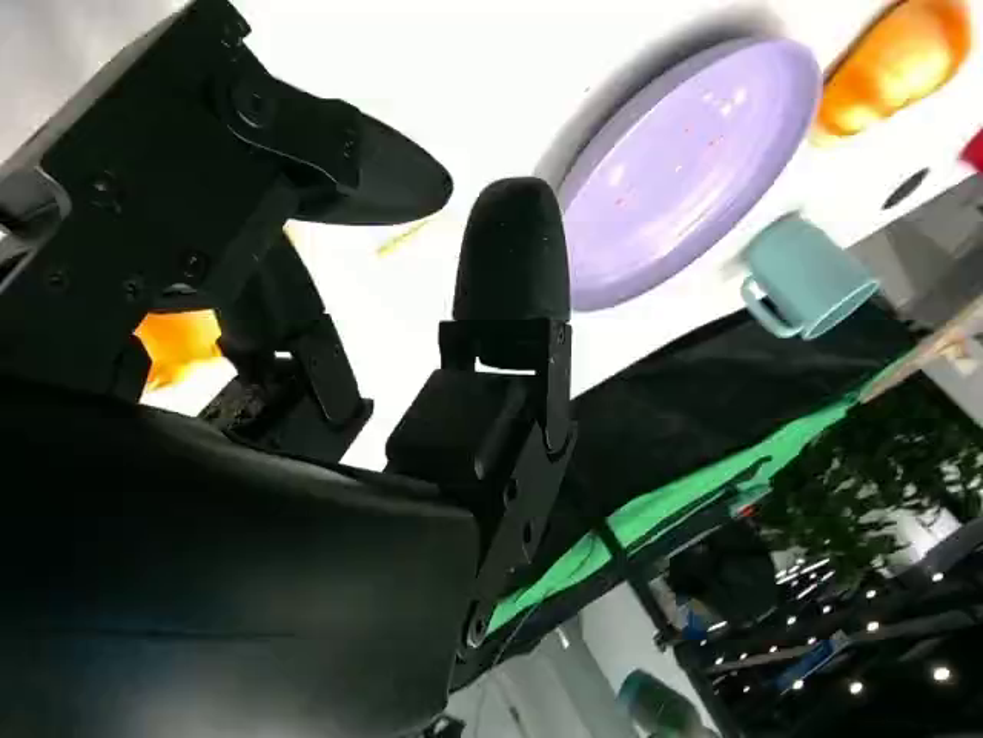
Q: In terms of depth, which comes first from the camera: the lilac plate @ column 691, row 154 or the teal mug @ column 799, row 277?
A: The nearer one is the lilac plate.
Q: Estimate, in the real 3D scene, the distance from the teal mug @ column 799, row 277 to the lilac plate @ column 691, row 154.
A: It comes to 22.2 centimetres.
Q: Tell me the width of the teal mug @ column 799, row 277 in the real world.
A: Around 11.6 centimetres, I'd say.
